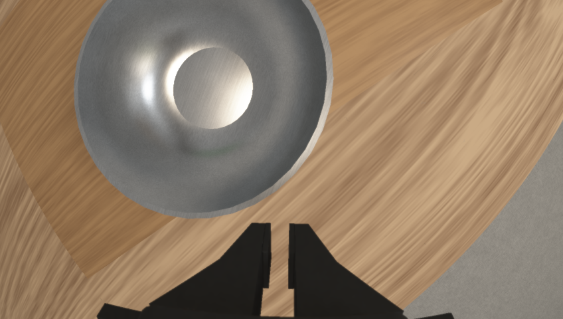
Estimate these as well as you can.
What's the camera depth reading for the bowl at (202,99) in meters? 0.176 m
Compare the depth of the spot at pixel (305,107) and the spot at pixel (437,191). Which is farther? the spot at pixel (437,191)
What's the distance to the spot at pixel (393,250) from the camera position in meters? 0.196 m
Depth reading at the spot at pixel (58,111) in meters? 0.180 m
The spot at pixel (354,233) — depth in meters? 0.194 m
From where this photo was taken, how far away is the spot at pixel (65,189) in meters? 0.189 m
